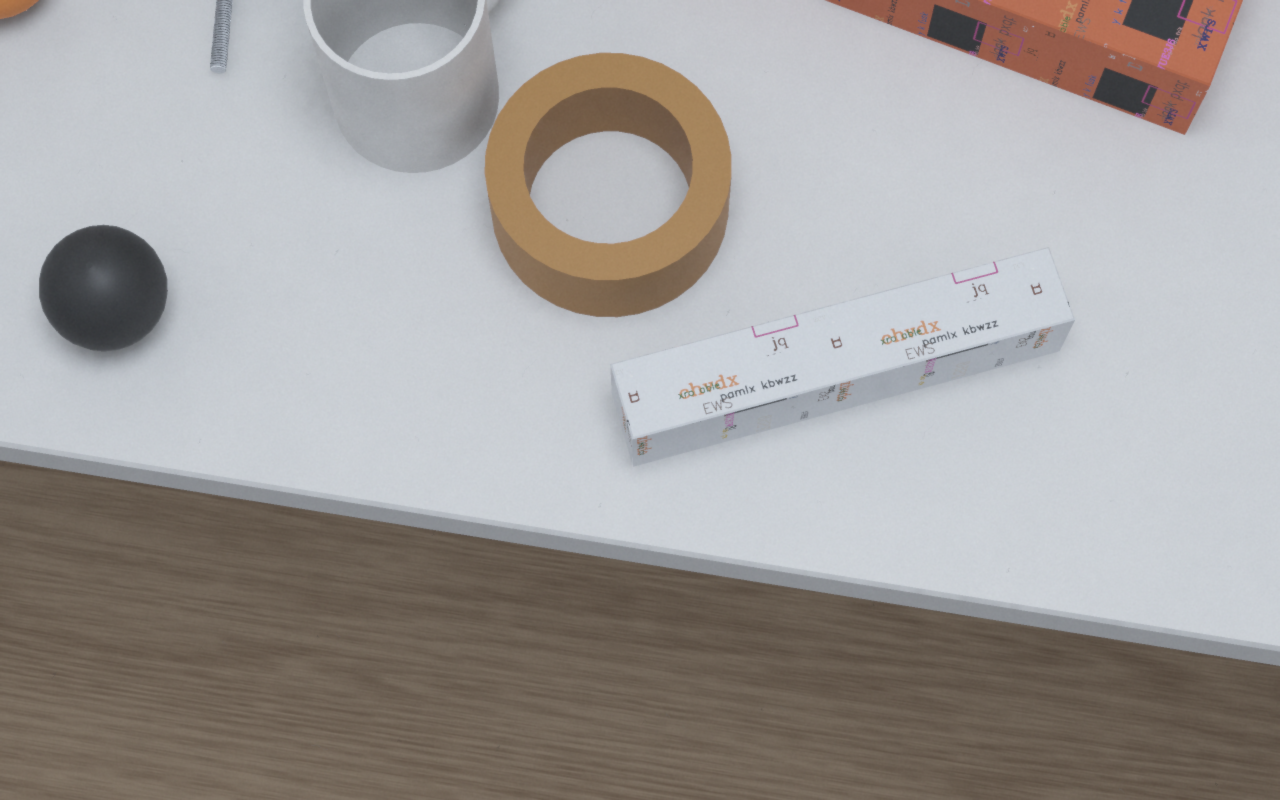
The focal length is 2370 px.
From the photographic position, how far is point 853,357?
1.039 meters

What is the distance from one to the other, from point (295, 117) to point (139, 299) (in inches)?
5.14

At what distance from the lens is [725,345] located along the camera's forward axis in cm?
104.1

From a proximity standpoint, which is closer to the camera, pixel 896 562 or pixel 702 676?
pixel 896 562

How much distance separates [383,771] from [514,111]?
31.24 inches

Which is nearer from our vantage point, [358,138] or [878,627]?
[358,138]

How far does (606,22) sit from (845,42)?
4.52 inches

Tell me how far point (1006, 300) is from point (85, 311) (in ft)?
1.329

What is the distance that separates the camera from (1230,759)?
1742mm

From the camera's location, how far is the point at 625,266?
3.438 feet

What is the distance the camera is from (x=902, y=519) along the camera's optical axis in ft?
3.483

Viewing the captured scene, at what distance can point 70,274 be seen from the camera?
40.96 inches

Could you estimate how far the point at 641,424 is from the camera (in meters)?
1.030

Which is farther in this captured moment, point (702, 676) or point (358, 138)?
point (702, 676)

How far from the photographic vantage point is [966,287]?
1049 millimetres

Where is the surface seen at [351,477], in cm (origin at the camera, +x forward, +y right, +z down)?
(106.9, -13.0, 3.5)

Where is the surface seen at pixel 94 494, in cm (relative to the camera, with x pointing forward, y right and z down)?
(180.8, -41.6, 7.2)
